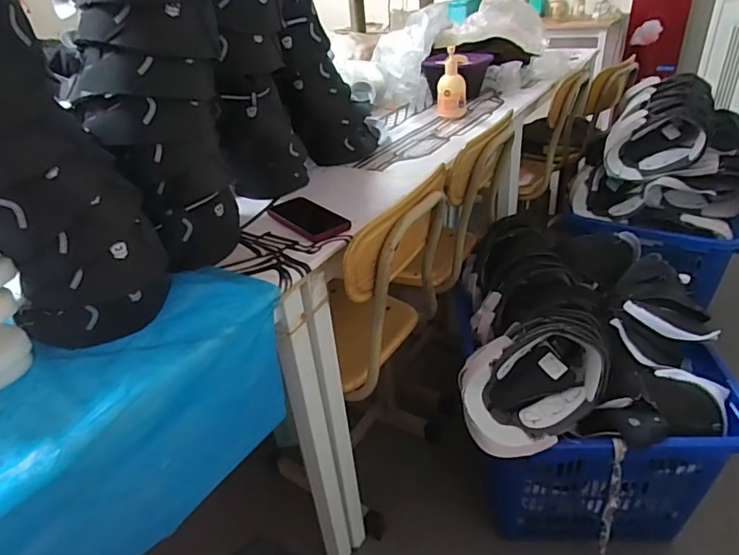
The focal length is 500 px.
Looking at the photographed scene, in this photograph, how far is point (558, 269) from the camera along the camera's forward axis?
1.122 m

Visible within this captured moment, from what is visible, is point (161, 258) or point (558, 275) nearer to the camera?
point (161, 258)

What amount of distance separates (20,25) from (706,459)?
1.168m

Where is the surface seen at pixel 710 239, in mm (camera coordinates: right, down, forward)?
(906, -102, 1339)

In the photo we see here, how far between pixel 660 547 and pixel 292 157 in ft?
3.552

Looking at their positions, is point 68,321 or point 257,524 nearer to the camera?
point 68,321

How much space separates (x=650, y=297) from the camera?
1.051 m

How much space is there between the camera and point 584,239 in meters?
1.223

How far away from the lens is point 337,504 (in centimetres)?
101.1

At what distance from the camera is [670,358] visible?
987 millimetres

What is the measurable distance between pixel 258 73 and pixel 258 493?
857 millimetres

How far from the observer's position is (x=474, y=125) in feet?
4.111

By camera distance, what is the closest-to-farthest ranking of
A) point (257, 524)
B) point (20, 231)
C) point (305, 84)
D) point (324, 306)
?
point (20, 231), point (324, 306), point (305, 84), point (257, 524)

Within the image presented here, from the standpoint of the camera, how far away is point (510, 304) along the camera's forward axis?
3.669 ft

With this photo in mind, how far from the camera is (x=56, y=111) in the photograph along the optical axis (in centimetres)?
50.2

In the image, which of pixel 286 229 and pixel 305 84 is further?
pixel 305 84

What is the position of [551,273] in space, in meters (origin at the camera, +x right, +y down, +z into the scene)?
(0.404, -0.008, 1.119)

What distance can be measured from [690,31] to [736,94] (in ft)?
1.258

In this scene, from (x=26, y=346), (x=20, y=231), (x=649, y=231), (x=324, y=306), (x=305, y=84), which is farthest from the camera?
(x=649, y=231)

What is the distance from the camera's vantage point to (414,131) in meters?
1.271

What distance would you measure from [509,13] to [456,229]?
3.799 feet

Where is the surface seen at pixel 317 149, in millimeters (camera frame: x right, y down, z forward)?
(-108, -267, 1047)

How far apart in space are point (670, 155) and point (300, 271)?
3.836 ft
